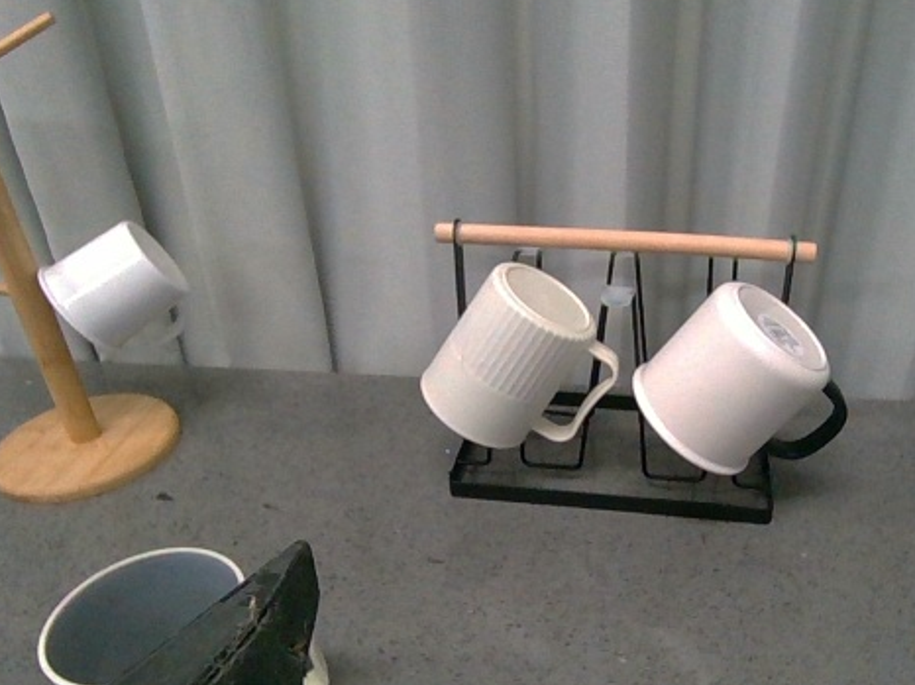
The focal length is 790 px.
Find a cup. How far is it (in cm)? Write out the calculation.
Pixel: (489, 385)
Endpoints: (475, 440), (574, 297)
Size in pixels = sqrt((574 - 475)^2 + (440 - 297)^2) = 174 px
Physical size ≈ 11.3 cm
Depth = focal length * physical size / size in pixels = 790 * 11.3 / 174 = 51.3 cm
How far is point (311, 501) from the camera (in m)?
0.55
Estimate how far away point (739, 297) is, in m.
0.46
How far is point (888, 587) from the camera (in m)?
0.48
